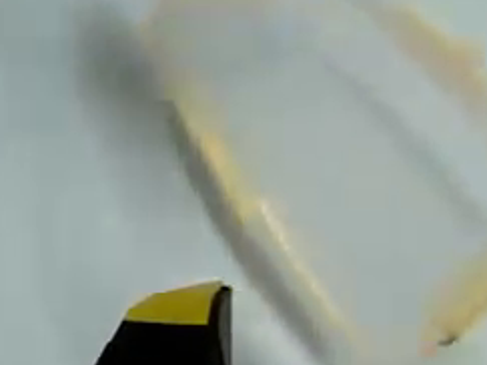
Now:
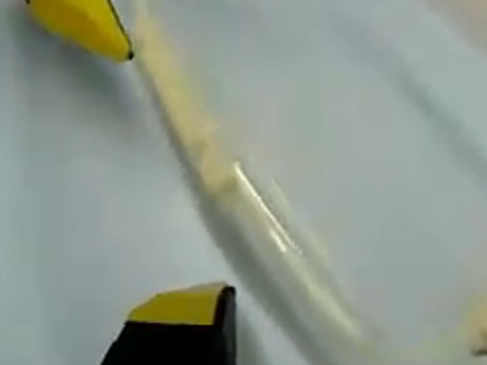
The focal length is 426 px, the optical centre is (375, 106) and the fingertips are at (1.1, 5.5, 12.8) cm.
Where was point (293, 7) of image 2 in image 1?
[295, 52]
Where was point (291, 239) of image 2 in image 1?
[285, 244]
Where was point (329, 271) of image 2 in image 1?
[317, 278]
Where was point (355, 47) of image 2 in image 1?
[347, 88]
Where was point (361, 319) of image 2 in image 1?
[343, 320]
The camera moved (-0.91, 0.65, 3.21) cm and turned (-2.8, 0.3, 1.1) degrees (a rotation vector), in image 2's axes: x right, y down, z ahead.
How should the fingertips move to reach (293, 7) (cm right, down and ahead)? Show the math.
Match in image 1: (295, 52)
Lens distortion: too large to triangulate
Estimated depth ~ 23.2 cm
Right of the camera ~ -4.6 cm
Down from the camera ~ -5.6 cm
Offset = (right, down, depth) - fingertips = (-4.6, -5.6, 23.2) - (1.1, 5.5, 12.8) = (-5.7, -11.1, 10.4) cm
Would closing now pinch that exact spot? no
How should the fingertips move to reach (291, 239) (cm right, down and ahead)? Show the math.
Match in image 1: (285, 244)
Lens distortion: too large to triangulate
Estimated depth ~ 15.2 cm
Right of the camera ~ -3.1 cm
Down from the camera ~ 5.0 cm
Offset = (right, down, depth) - fingertips = (-3.1, 5.0, 15.2) - (1.1, 5.5, 12.8) = (-4.2, -0.5, 2.4) cm
Would closing now pinch that exact spot? no
